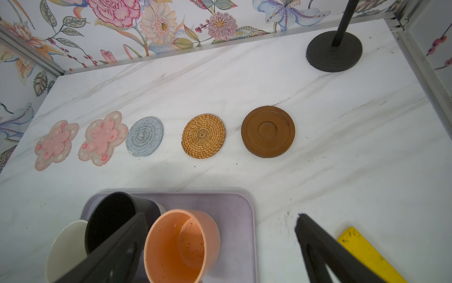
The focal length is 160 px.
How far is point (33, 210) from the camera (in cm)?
40.4
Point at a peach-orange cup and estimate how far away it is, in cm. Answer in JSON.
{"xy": [182, 240], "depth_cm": 28.6}
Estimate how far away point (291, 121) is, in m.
0.327
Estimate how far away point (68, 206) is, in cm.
38.4
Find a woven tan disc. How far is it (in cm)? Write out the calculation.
Position in the image: (204, 132)
Edge pixels: (195, 158), (211, 114)
Apparent size = √((211 − 195)² + (158 − 114)²) = 47 px
Real size ≈ 10.5 cm
Depth = focal length × real size / apparent size = 160 × 10.5 / 47 = 35.7 cm
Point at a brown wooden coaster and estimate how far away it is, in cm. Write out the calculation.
Position in the image: (267, 125)
Edge pixels: (241, 131), (294, 131)
Apparent size = 294 − 241 = 53 px
Real size ≈ 10.8 cm
Depth = focal length × real size / apparent size = 160 × 10.8 / 53 = 32.6 cm
